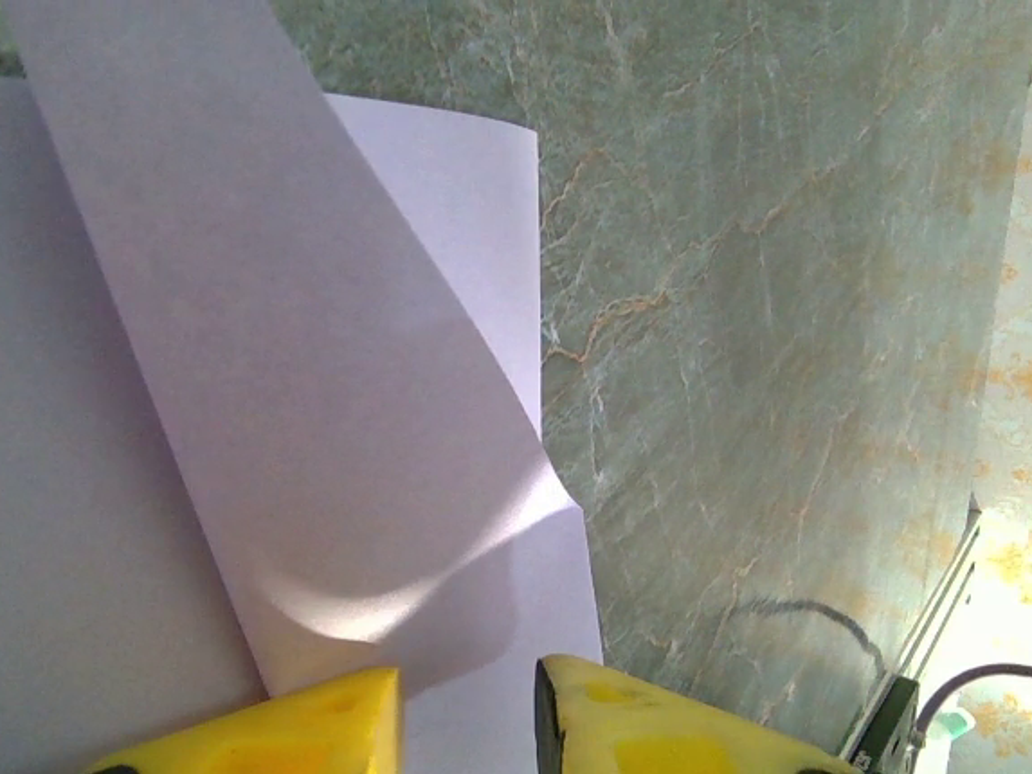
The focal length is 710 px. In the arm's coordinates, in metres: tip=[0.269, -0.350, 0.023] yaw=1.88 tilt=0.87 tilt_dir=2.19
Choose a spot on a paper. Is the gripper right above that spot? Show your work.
Paper: pixel (332, 328)
Spot straight below the gripper: (415, 670)
Gap right in the image ~ -0.011 m
Gap up in the image ~ 0.049 m
Image right, in the arm's axes = (cos(yaw), sin(yaw)) = (cos(1.88), sin(1.88)) = (-0.304, 0.953)
Image up, in the arm's axes = (-sin(yaw), cos(yaw)) = (-0.953, -0.304)
Move = gap right * image right + gap up * image up = -0.011 * (-0.304, 0.953) + 0.049 * (-0.953, -0.304) = (-0.043, -0.025) m
New position = tip + move = (0.269, -0.350) + (-0.043, -0.025) = (0.226, -0.375) m
Length of the move = sqrt((-0.043)**2 + (-0.025)**2) = 0.050 m
Lined up (within 0.02 m)? 0.050 >= 0.02, so no
